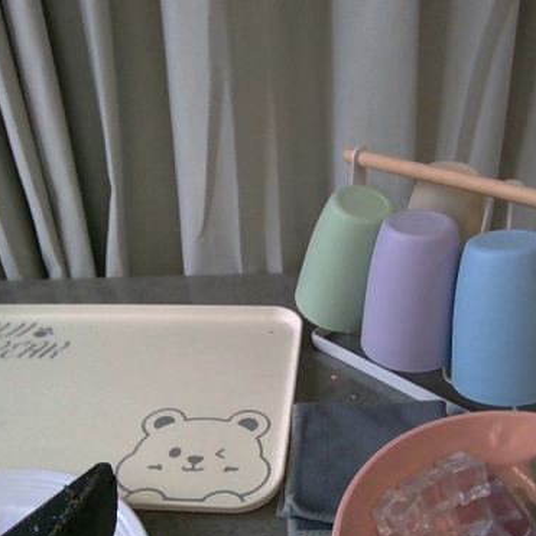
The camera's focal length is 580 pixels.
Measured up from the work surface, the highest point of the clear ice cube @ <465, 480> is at 3 inches.
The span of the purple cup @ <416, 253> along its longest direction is 5 inches.
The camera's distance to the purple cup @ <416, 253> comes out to 16 inches.
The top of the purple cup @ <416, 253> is 6 inches above the work surface.
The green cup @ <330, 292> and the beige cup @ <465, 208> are 5 inches apart.
